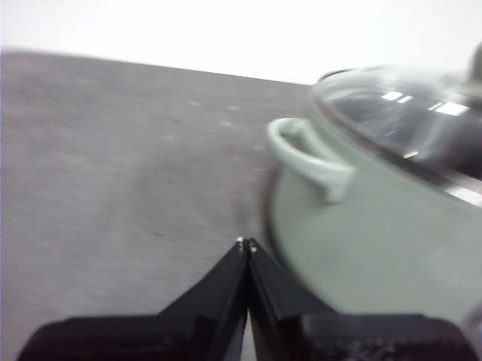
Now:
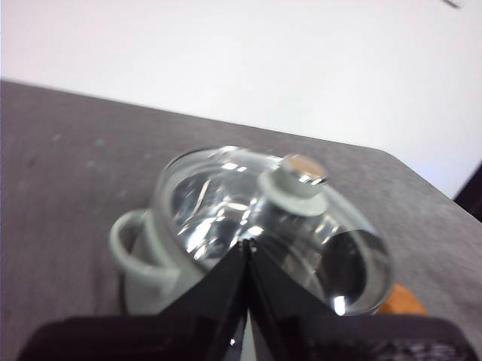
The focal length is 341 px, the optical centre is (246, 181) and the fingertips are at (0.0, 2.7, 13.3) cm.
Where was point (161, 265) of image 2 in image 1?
[331, 162]
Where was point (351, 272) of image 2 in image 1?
out of view
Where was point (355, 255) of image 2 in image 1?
out of view
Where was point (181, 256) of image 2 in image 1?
[360, 149]
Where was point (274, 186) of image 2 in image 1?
[472, 79]
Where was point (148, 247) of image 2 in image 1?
[311, 148]
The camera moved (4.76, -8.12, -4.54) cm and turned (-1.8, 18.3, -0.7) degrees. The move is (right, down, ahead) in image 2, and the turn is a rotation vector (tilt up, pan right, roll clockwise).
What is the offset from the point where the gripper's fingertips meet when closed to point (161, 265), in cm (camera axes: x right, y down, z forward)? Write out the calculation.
Same point in image 1: (331, 162)
Lens distortion: small
Without the rotation = (331, 162) rotated by (1.8, -18.3, 0.7) degrees = (221, 152)
Parallax in y = 152 - 265 = -113 px
Pixels from centre = 152 - 181 = -29 px
Depth = (focal length · move down - pixels from centre · move ahead) / parallax = (341 · (-8.12) - (-29) · (-4.54)) / (-113) = (-2768.92 - 131.66) / (-113) = -2900.58 / (-113) = 25.7 cm
Right of the camera = (x - centre x) · depth / focal length = (161 - 246) · 25.7 / 341 = -6.4 cm
Down from the camera = (y - centre y) · depth / focal length = (265 - 181) · 25.7 / 341 = 6.3 cm
From the fingertips = (right, down, depth) - fingertips = (-6.4, 6.3, 25.7) - (0.0, 2.7, 13.3) = (-6.4, 3.6, 12.4) cm
Between the fingers? no
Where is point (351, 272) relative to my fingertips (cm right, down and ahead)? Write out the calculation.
Same point in image 1: out of view, so can't triangulate
Estimated depth ≈ 36.2 cm
Right of the camera ≈ 11.0 cm
Down from the camera ≈ 9.7 cm
From the fingertips = (right, down, depth) - fingertips = (11.0, 9.7, 36.2) - (0.0, 2.7, 13.3) = (11.0, 7.0, 22.9) cm
Between the fingers? no
